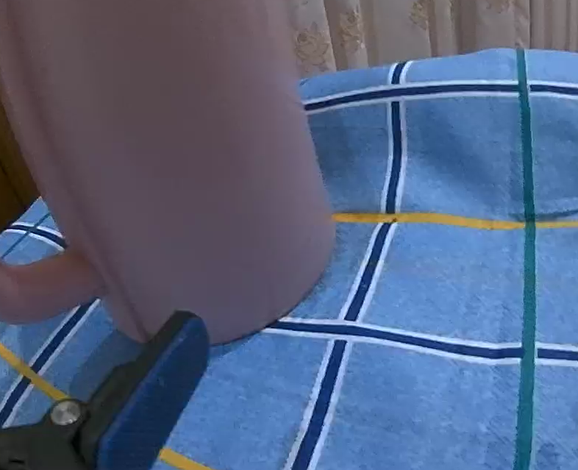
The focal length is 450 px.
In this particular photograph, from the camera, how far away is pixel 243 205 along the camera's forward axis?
18.3 cm

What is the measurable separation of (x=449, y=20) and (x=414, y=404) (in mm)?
1147

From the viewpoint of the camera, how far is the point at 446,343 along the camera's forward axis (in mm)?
172

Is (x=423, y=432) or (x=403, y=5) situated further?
(x=403, y=5)

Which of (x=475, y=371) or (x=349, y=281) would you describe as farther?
(x=349, y=281)

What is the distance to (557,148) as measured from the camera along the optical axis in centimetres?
20.3

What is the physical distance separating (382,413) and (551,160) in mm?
156

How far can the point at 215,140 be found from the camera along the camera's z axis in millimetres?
166

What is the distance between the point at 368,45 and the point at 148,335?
98.5 cm

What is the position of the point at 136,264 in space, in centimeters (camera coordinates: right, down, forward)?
(-6.4, 1.3, 18.2)

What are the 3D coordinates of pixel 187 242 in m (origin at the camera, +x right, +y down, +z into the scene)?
(-0.041, 0.003, 0.179)

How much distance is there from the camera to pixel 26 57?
128 mm

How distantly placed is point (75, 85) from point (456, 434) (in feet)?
0.579

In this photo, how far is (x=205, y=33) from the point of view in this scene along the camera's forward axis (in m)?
0.146

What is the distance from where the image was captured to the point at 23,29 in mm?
122

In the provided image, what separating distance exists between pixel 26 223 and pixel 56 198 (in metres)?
0.161

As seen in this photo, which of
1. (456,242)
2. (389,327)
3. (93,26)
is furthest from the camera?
(456,242)

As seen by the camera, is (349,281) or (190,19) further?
(349,281)

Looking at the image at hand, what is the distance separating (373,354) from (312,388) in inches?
1.12

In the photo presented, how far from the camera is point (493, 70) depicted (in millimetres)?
229

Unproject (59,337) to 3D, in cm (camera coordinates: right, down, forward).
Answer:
(-13.3, 6.0, 23.0)

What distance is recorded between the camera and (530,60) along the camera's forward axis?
224 millimetres

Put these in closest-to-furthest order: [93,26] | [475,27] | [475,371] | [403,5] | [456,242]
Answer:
[93,26]
[475,371]
[456,242]
[403,5]
[475,27]
